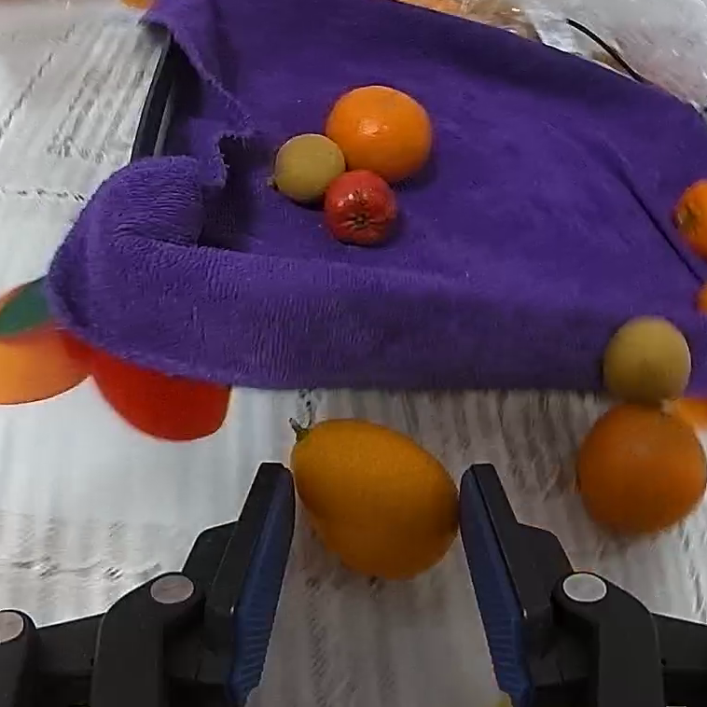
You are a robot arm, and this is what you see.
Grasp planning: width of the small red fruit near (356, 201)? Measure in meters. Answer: about 0.023 m
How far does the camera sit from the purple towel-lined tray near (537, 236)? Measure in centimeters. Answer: about 23.0 cm
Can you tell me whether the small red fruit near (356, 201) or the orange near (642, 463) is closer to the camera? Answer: the orange
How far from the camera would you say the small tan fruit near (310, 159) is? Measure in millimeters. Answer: about 185 mm
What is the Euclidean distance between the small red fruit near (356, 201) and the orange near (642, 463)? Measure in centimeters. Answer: about 11.7 cm
